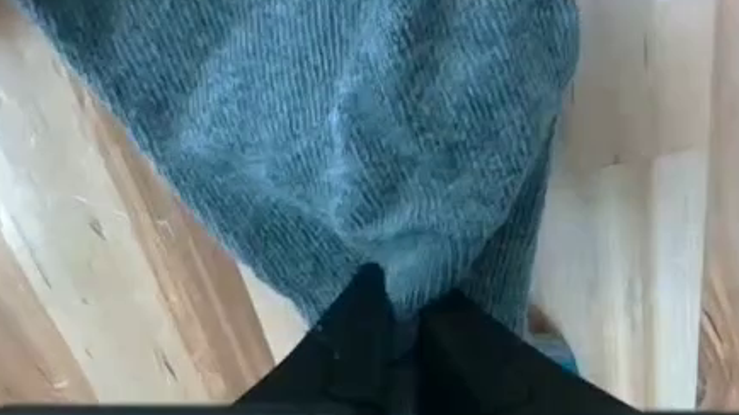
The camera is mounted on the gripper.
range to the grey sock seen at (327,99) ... 9 cm
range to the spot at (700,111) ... 8 cm
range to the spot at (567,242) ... 9 cm
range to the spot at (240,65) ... 9 cm
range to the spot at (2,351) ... 10 cm
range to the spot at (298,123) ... 9 cm
